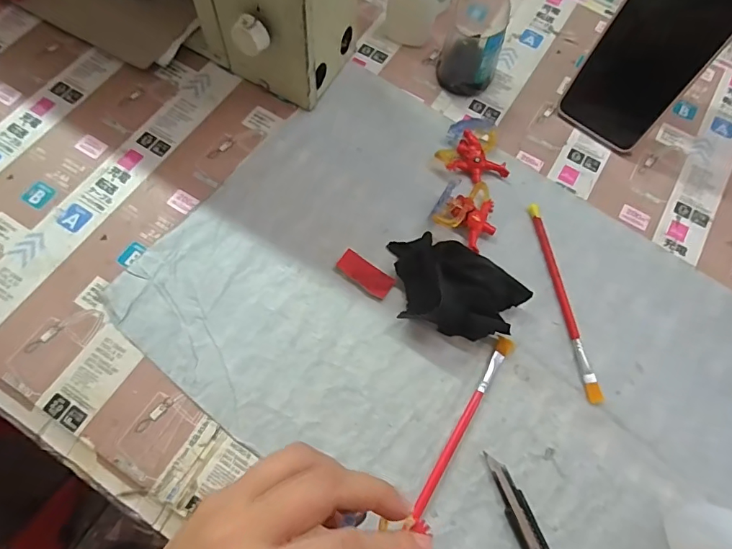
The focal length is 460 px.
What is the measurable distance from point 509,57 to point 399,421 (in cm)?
34.8

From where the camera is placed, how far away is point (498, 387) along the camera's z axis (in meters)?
0.32

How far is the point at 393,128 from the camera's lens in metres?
0.39

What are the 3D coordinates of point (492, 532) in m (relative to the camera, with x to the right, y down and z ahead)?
(0.078, 0.159, 0.281)

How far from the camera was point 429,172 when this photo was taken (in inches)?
14.85

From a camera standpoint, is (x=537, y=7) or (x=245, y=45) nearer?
(x=245, y=45)

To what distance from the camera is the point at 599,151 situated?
0.40 metres

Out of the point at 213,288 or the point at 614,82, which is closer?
the point at 213,288

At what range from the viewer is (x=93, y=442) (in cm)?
28.8

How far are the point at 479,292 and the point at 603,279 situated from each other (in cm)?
11.0

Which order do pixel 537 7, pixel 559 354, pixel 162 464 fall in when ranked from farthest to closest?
pixel 537 7, pixel 559 354, pixel 162 464

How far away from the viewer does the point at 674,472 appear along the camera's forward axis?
299 millimetres

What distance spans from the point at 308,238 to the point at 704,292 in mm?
306

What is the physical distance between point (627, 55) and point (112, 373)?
44.0cm

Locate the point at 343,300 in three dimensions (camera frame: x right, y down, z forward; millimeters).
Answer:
(-17, 19, 333)

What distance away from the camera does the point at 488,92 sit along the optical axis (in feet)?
1.36

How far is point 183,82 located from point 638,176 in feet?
1.32

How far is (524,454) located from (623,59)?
11.94 inches

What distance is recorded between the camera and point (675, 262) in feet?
1.16

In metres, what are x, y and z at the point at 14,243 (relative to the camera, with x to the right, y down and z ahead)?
(-0.259, -0.023, 0.336)

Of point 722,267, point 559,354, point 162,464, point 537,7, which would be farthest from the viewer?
point 537,7

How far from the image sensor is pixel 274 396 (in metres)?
0.30
